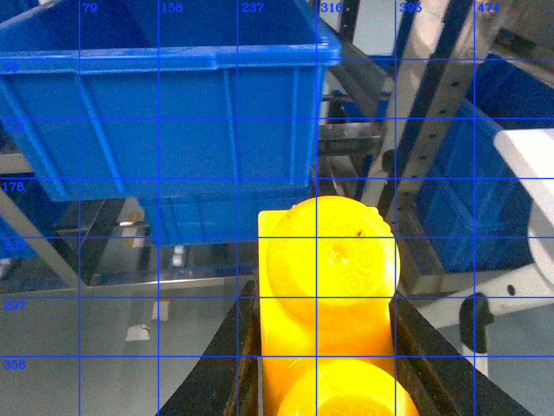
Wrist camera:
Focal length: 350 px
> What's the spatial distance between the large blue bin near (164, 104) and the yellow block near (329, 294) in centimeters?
33.1 cm
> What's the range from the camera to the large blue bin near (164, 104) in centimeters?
34.8 cm
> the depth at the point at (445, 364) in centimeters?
6.7 cm
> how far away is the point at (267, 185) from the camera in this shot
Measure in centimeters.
42.5 cm
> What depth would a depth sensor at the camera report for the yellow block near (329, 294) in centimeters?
7.1 cm
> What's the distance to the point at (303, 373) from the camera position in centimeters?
7.1 cm
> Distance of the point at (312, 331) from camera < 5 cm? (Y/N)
N
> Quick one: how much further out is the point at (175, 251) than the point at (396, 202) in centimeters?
26.7 cm
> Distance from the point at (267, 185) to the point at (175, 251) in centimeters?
58.0 cm
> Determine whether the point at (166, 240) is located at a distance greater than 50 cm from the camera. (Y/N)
Y
